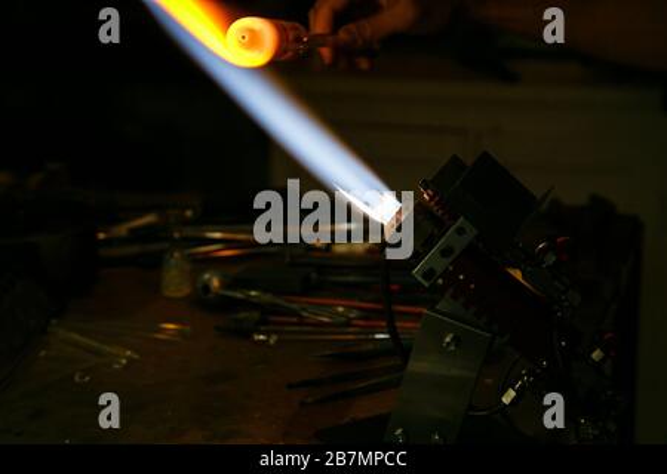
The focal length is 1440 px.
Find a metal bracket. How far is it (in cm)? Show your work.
Pixel: (437, 381)
Edges: (411, 443), (461, 323)
Span in the image = √((461 - 411)² + (443 - 323)²) = 130 px
True span ≈ 14.2 cm
Distance = focal length × true span / span in the image = 1440 × 14.2 / 130 = 157.3 cm
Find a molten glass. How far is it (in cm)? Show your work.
Pixel: (266, 39)
Edges: (227, 37), (304, 40)
Span in the image = √((304 - 227)² + (40 - 37)²) = 77 px
True span ≈ 8.0 cm
Distance = focal length × true span / span in the image = 1440 × 8.0 / 77 = 149.6 cm
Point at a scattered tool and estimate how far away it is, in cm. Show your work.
Pixel: (357, 390)
Edges: (301, 403), (402, 376)
Span in the image = √((402 - 301)² + (403 - 376)²) = 105 px
True span ≈ 12.9 cm
Distance = focal length × true span / span in the image = 1440 × 12.9 / 105 = 176.9 cm
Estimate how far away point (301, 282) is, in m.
2.122
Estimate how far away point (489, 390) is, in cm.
177.8
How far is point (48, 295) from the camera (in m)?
2.056
